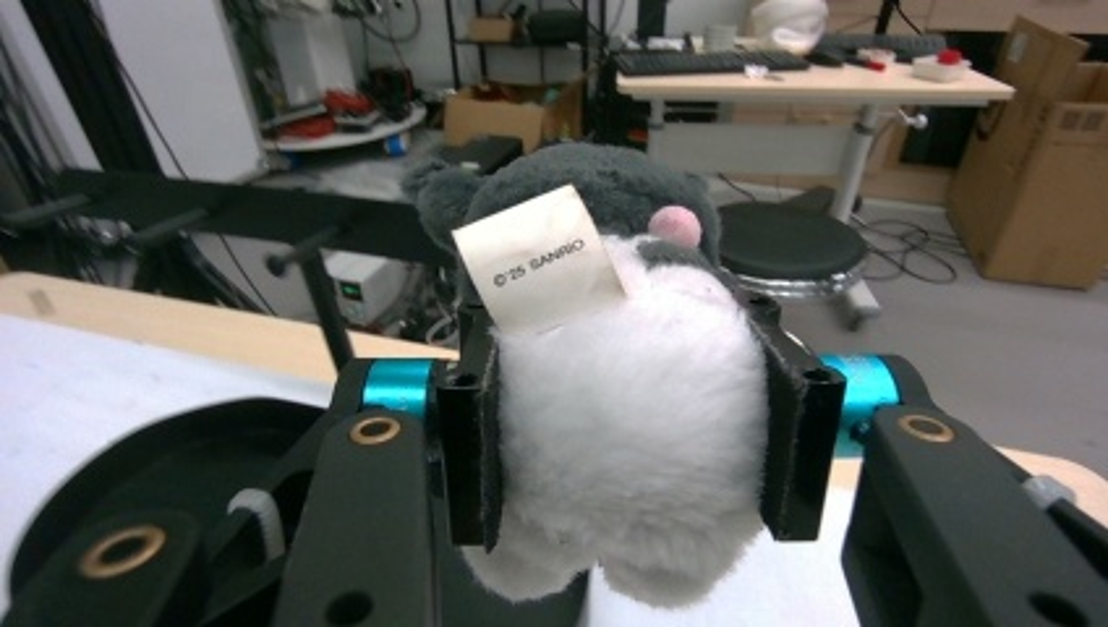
Prompt: The black keyboard at (636,61) is how far from the camera?
Response: about 1300 millimeters

Prompt: The paper tag at (531,254) is how far from the camera?
Response: about 86 millimeters

Prompt: The plush toy is how far from the camera?
Response: about 77 millimeters

Prompt: What is the true 3D distance from the black keyboard at (636,61) to the paper tag at (531,254)?
Response: about 1354 millimeters

Prompt: Tell me how wide the paper tag at (531,254) is.
Response: about 19 millimeters

